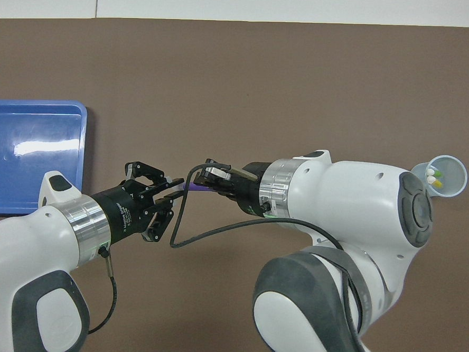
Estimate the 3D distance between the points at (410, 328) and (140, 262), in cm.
63.8
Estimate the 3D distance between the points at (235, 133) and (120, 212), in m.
0.443
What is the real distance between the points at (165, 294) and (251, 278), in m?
0.202
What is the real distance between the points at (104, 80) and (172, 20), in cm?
23.0
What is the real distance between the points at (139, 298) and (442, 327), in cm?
69.8
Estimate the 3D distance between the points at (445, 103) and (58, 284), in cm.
91.0
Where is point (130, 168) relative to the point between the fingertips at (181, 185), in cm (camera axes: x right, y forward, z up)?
-6.4, -8.5, 3.1
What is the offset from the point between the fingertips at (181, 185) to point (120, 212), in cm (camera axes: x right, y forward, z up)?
-5.8, -14.8, -2.8
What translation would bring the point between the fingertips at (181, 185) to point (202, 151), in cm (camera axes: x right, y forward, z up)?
0.6, 24.0, 6.7
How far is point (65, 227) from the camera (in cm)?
43.2
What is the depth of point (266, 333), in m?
0.336
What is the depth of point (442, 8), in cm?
94.3
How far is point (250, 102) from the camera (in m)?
0.905
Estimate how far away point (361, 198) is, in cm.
34.7
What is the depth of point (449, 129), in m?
0.896
